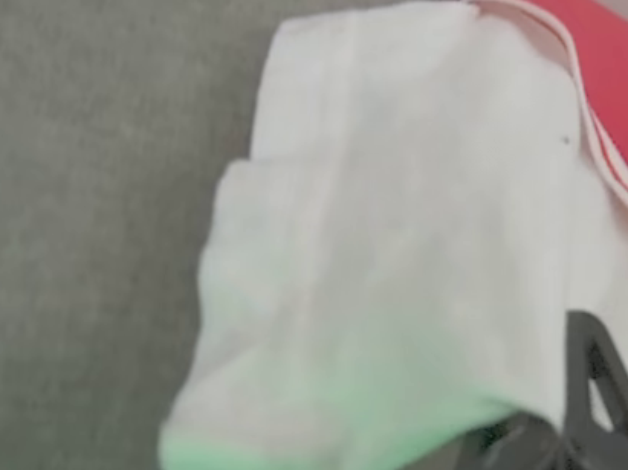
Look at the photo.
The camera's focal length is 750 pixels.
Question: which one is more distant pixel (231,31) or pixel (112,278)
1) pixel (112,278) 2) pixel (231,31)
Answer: 2)

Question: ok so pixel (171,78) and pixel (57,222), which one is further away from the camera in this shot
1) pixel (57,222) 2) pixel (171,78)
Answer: 2)

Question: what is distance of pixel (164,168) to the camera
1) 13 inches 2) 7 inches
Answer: 2)

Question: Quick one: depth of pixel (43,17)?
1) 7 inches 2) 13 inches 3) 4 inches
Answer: 1)

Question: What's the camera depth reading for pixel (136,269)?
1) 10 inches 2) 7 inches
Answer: 2)

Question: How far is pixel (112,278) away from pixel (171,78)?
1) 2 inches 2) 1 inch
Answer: 1)

